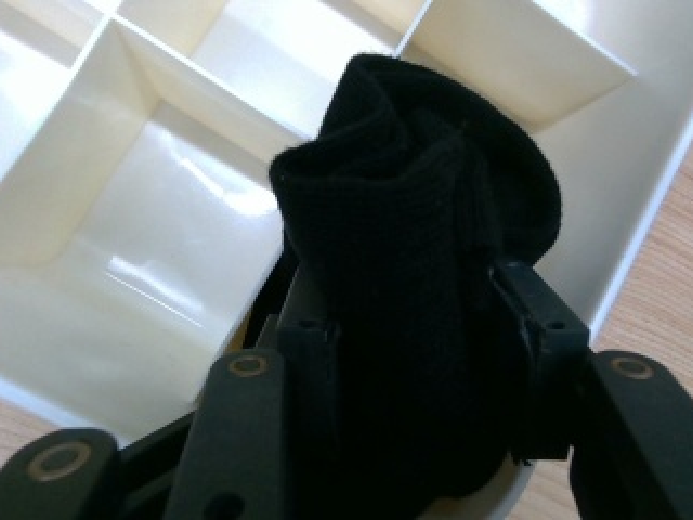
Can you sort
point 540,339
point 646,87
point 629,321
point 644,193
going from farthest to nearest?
point 629,321 > point 646,87 > point 644,193 > point 540,339

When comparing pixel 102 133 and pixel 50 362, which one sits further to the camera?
pixel 102 133

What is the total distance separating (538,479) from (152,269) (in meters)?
0.151

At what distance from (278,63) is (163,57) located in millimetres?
54

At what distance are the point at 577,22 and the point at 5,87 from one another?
19.1cm

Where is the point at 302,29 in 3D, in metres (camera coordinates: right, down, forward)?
(-0.014, -0.076, 0.155)

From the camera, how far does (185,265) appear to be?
0.150 m

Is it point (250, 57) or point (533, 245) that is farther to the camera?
point (250, 57)

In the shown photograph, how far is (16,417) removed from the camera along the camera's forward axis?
14.3cm

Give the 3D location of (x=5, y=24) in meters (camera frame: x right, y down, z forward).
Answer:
(-0.101, -0.070, 0.144)

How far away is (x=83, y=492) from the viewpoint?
0.051 metres

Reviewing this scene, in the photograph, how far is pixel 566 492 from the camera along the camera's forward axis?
0.167 m

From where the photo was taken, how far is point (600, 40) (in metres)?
0.159

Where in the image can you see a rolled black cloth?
[410, 237]

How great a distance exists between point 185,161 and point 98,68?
0.043 meters

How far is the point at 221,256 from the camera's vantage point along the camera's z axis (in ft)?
0.497

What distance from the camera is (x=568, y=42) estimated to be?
0.396 feet

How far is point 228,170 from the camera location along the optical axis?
152 millimetres
